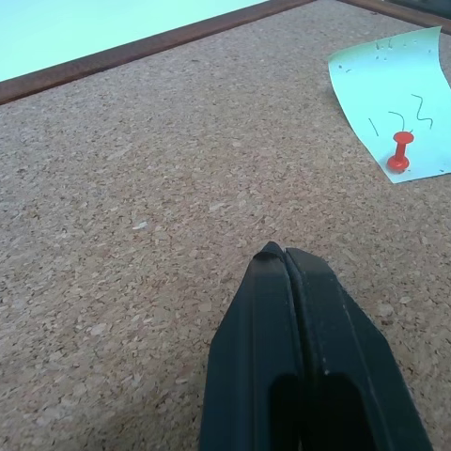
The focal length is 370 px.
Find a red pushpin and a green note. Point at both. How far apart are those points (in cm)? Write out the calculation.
Red pushpin: pixel (400, 153), depth ~ 13.4 cm
Green note: pixel (412, 104), depth ~ 16.8 cm
Difference in the image plane ~ 3.5 cm
Depth difference = 16.8 - 13.4 = 3.4 cm
Distance = sqrt(difference in the image plane**2 + depth difference**2) = sqrt(3.5**2 + 3.4**2) = 4.9 cm
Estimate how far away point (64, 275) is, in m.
0.106
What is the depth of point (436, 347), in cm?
9.3
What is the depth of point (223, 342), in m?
0.069
